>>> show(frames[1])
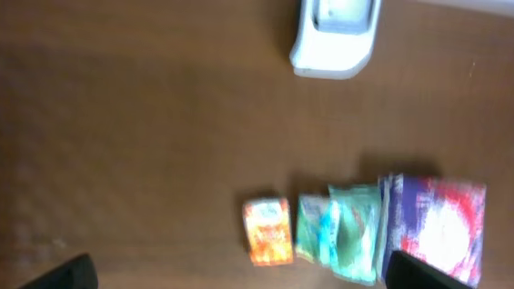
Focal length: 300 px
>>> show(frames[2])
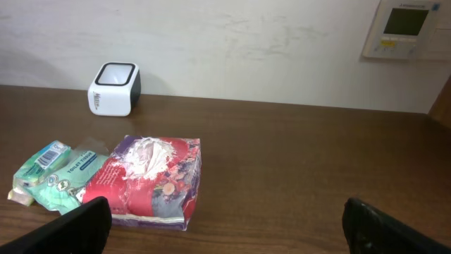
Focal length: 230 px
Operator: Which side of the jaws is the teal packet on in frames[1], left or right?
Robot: right
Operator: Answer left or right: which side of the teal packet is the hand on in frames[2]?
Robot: right
